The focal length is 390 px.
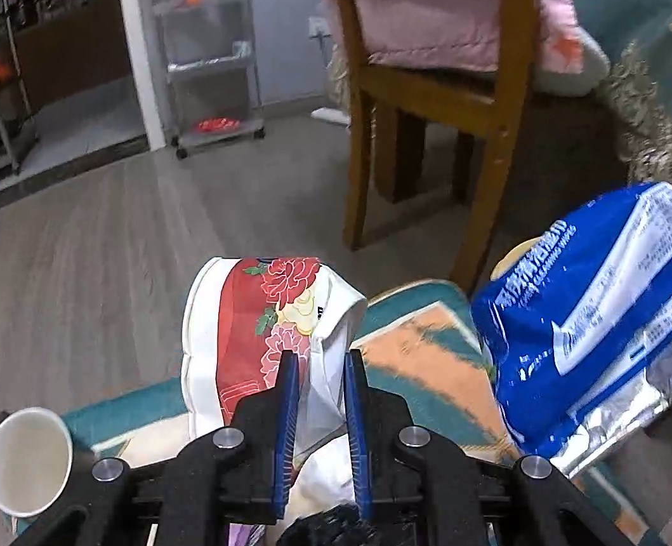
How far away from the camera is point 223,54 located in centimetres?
128.6

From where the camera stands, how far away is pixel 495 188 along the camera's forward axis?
19.32 inches

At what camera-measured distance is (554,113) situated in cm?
44.2

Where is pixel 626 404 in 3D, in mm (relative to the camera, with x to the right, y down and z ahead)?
(132, 59, 133)

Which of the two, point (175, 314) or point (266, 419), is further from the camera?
point (175, 314)

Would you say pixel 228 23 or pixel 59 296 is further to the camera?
pixel 228 23

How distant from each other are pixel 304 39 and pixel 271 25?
0.167 meters

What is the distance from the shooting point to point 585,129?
0.497m

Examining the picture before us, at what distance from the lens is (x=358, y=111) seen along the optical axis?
0.687 m

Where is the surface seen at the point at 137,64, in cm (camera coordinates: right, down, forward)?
(-73.3, -77.8, 116.9)

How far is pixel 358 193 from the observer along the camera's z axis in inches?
31.08

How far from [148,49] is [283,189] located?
78.9 centimetres

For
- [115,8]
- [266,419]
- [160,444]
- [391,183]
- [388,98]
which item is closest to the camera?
[266,419]

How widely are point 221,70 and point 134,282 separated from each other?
2.716 feet

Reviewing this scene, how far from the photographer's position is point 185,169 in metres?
1.235

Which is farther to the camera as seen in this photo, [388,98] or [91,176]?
[91,176]

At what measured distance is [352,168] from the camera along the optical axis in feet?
2.547

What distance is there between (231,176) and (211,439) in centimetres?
118.6

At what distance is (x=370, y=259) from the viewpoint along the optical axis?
85.2 centimetres

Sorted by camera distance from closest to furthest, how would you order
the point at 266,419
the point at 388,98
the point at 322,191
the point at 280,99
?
the point at 266,419 < the point at 388,98 < the point at 322,191 < the point at 280,99

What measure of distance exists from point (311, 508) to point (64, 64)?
340.3 centimetres

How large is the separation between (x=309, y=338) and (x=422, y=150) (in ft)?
3.028

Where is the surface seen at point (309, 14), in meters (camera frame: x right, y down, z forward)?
(-0.099, -1.071, 1.364)
